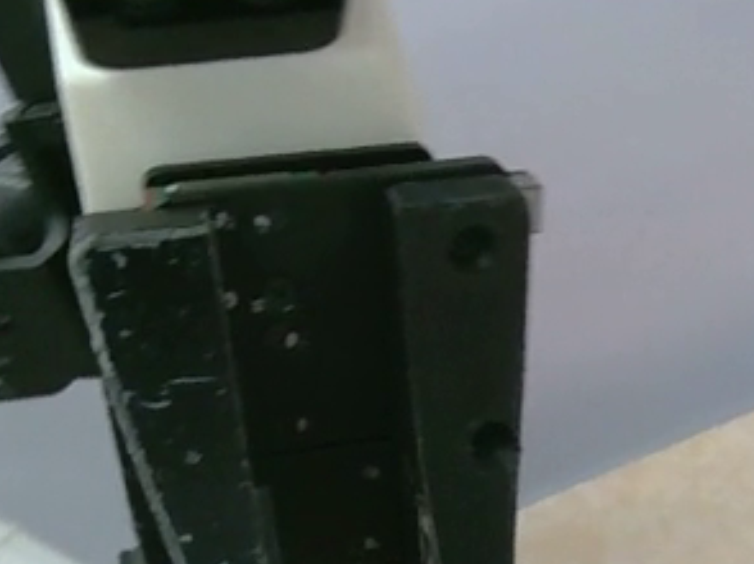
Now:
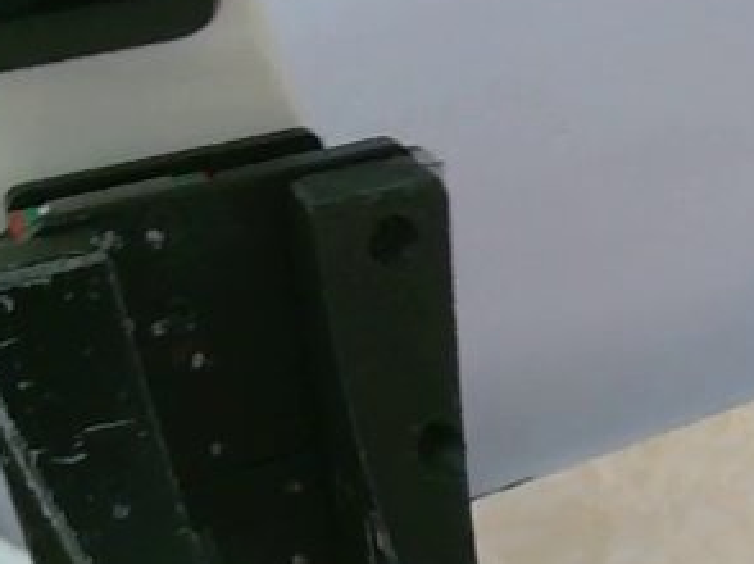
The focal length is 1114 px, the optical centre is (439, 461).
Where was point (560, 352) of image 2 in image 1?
[540, 388]
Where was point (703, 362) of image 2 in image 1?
[673, 392]
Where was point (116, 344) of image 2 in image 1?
moved
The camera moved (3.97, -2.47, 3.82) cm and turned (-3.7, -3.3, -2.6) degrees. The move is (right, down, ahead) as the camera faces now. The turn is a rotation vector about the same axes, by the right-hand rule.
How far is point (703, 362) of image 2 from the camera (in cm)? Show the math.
Same point in image 1: (673, 392)
Lens distortion: small
Without the rotation = (673, 392) rotated by (3.7, 3.3, 2.6) degrees = (747, 330)
Shift in x = 747 − 703 = 44 px
Pixels from centre = 747 − 439 = 308 px
Depth = (focal length × move right − pixels from centre × move ahead) / shift = (1114 × 3.97 − 308 × 3.82) / 44 = (4422.58 − 1176.56) / 44 = 3246.02 / 44 = 73.8 cm
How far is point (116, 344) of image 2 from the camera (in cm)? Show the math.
Same point in image 1: it moved, so can't triangulate
Depth by eye ≈ 15.1 cm
